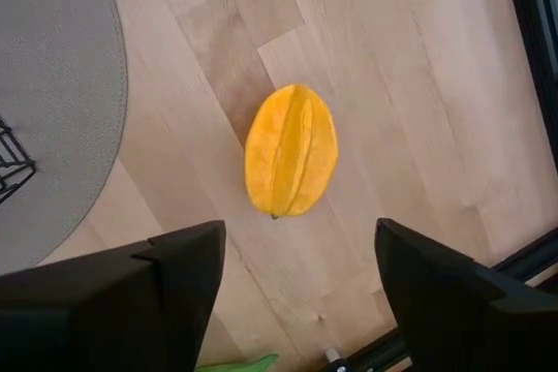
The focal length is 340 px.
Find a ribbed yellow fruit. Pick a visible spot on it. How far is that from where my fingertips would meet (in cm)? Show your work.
Where the fingertips would meet: pixel (291, 244), depth ≈ 10.9 cm
Ribbed yellow fruit: pixel (291, 148), depth ≈ 23.7 cm
Forward = object depth - fingertip depth = 23.7 - 10.9 = 12.8 cm
Right of the fingertips ≈ 1.2 cm
Down from the fingertips ≈ -4.6 cm
Straight-line distance = √(forward² + right² + down²) = √(12.8² + 1.2² + (-4.6)²) = 13.7 cm
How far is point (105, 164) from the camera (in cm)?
26.7
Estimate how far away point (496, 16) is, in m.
0.311
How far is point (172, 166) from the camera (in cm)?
27.8
